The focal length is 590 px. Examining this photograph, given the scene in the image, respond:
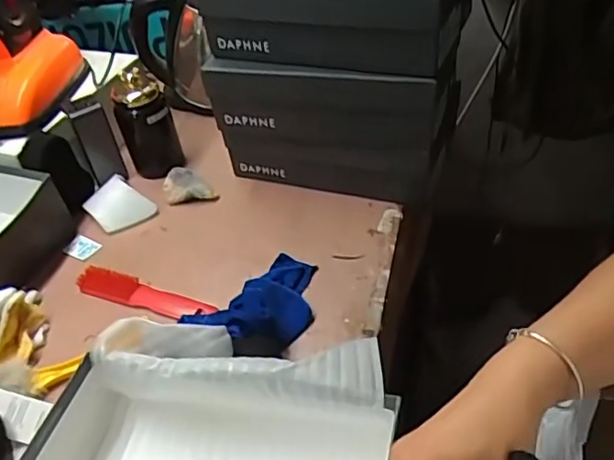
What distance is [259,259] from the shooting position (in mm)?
756

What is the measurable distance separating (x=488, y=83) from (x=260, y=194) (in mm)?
415

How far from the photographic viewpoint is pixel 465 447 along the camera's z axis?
12.18 inches

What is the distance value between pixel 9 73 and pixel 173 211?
291mm

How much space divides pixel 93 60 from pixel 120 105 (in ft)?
0.670

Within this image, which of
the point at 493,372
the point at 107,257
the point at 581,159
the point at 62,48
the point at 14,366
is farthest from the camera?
the point at 581,159

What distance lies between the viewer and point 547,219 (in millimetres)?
1092

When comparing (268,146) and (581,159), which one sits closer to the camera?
(268,146)

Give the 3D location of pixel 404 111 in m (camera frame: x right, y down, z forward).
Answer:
(0.116, -0.141, 0.694)

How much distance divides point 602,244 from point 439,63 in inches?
25.66

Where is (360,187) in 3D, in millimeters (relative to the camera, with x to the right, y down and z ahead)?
(73, -58, 797)

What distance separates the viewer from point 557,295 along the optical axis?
3.900 feet

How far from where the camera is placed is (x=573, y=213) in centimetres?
108.2

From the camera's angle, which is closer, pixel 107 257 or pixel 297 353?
pixel 297 353

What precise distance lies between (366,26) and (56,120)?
1.472 ft

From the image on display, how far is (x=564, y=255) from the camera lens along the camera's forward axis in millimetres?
1135

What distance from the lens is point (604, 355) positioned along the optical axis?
0.365 m

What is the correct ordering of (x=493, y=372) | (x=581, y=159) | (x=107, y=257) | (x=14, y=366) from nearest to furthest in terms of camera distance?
1. (x=493, y=372)
2. (x=14, y=366)
3. (x=107, y=257)
4. (x=581, y=159)

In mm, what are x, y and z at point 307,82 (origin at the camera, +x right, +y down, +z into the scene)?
(1, -178, 702)

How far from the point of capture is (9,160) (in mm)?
784

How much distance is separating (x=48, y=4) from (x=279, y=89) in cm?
57.8

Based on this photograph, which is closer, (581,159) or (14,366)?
(14,366)

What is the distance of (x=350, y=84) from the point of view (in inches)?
27.08
